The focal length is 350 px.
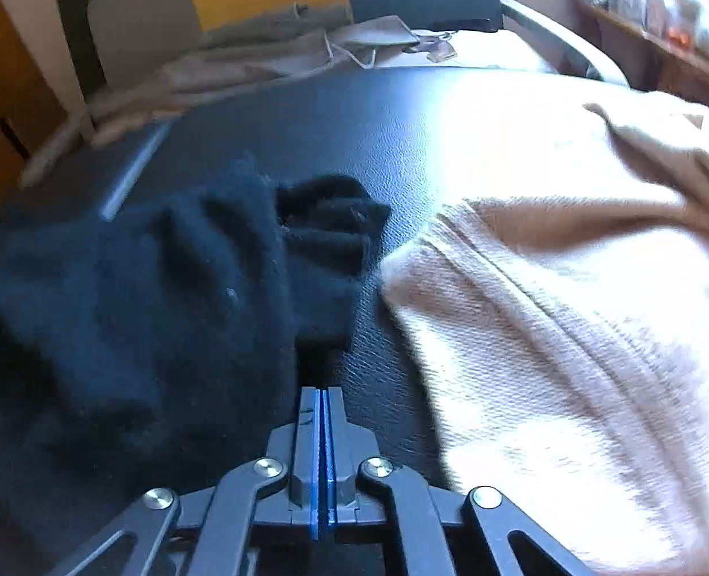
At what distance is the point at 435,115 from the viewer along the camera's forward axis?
0.852ft

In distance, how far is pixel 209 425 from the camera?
0.411 ft

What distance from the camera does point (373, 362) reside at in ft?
0.492

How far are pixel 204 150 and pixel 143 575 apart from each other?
0.331 meters

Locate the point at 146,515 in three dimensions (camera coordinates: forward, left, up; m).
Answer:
(0.051, 0.042, -0.047)

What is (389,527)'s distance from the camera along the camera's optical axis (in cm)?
6.1

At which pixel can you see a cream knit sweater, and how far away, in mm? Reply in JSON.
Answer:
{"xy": [574, 332], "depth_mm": 119}

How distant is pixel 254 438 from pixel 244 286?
0.062 meters

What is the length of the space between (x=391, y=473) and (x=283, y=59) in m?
0.747

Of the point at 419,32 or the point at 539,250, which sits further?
the point at 419,32

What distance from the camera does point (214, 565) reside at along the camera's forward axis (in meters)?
0.042

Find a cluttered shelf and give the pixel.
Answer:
[671,18]

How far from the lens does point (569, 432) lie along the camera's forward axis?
4.06 inches

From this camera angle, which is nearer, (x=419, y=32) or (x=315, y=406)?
(x=315, y=406)

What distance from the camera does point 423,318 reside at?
0.148 meters

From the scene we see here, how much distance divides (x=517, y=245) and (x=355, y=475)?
121 millimetres

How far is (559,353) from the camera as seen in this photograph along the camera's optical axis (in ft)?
0.389

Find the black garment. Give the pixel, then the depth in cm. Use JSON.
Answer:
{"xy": [135, 315], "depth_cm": 14.0}

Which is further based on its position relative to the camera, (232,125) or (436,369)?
(232,125)

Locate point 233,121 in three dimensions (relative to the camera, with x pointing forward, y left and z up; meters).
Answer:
(0.317, 0.121, 0.175)
